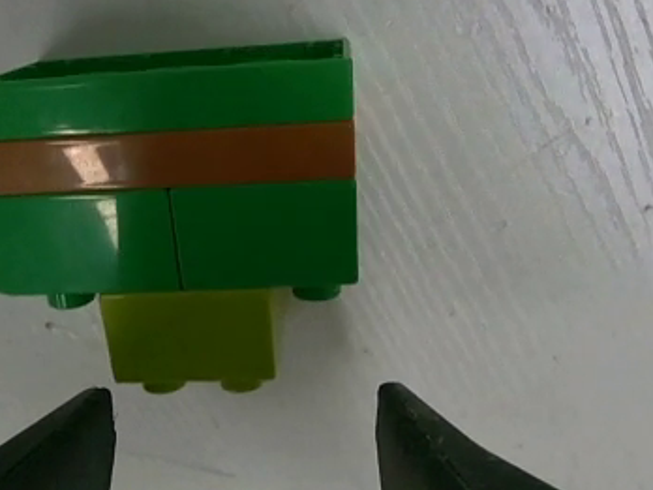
Q: Looking across the image horizontally, which side of the gripper fingers is the tiny yellow-green lego at (x=173, y=338) on?
A: Left.
Q: Which way along the image's horizontal axis does the sorted green lego at (x=280, y=83) need to go to meet the tiny yellow-green lego at (x=173, y=338)? Reply with left or right.
A: Left.
Q: Will moving the gripper forward by 0.04 meters undershoot the sorted green lego at (x=280, y=83) at the fingertips? Write 1 for yes and 0 for no.
A: 0
Q: If the robot picked up the tiny yellow-green lego at (x=173, y=338), which way would it have to carry it in the image to reach the sorted green lego at (x=280, y=83), down or up?
A: Up.
Q: which way does the sorted green lego at (x=280, y=83) move in the image to get to the green brick at (x=248, y=235), up or down?
A: Down.
